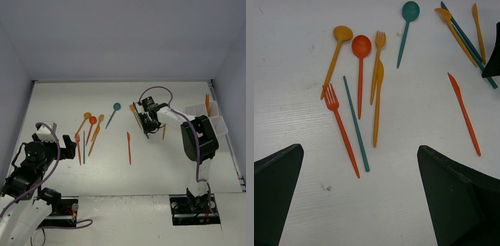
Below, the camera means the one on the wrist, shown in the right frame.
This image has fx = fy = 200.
- the yellow spoon at (x=342, y=34) horizontal side vs hand: Left
- fingertips → the slim teal stick at (x=355, y=123): 8.6 inches
- L/R of the teal spoon at (x=410, y=10) w.r.t. gripper: Right
- fingertips to the orange fork at (x=380, y=38): 13.3 inches
- gripper lateral delta to the orange knife at (x=379, y=102): Right by 1.1 inches
- gripper lateral delta to the red fork at (x=332, y=98): Left by 2.4 inches
